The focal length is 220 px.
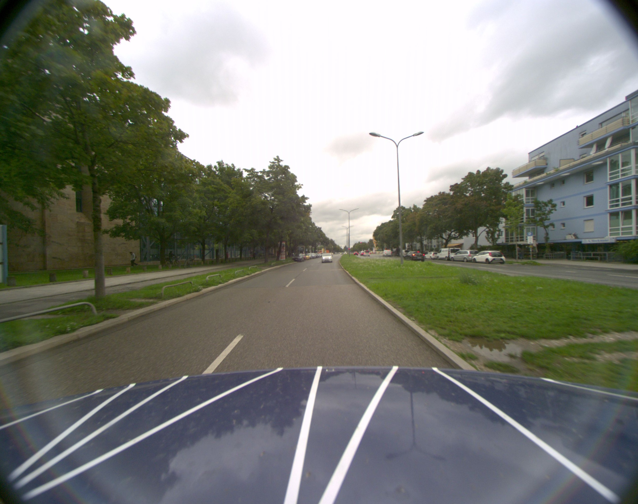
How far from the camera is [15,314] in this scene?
613cm

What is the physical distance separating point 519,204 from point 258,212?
3369 cm

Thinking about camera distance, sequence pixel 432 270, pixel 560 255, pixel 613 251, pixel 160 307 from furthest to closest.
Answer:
1. pixel 560 255
2. pixel 613 251
3. pixel 432 270
4. pixel 160 307

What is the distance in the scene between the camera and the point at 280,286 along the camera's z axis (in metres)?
11.1

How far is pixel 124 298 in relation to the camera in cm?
798

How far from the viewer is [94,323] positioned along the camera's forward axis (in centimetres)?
512

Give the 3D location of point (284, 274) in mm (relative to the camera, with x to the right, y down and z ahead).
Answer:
(-2824, 1555, 17789)

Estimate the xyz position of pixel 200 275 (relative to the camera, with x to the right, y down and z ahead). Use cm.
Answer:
(-870, 153, 1624)

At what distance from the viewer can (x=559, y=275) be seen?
13.3 metres

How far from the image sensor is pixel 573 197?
27.3 meters

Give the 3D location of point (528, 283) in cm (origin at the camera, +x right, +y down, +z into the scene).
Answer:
(747, 105, 803)

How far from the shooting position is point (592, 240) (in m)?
23.6

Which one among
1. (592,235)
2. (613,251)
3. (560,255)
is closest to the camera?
(613,251)

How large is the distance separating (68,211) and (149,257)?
31.7 ft

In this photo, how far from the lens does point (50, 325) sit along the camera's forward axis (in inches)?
203

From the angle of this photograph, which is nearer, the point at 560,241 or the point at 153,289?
the point at 153,289

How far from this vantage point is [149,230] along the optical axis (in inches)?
726

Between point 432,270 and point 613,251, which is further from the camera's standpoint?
point 613,251

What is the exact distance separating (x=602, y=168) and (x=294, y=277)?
115 ft

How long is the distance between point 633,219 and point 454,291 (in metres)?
28.0

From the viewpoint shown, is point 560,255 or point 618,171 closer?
point 618,171

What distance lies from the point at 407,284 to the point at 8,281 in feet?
54.6

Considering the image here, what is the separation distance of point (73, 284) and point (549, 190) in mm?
48706
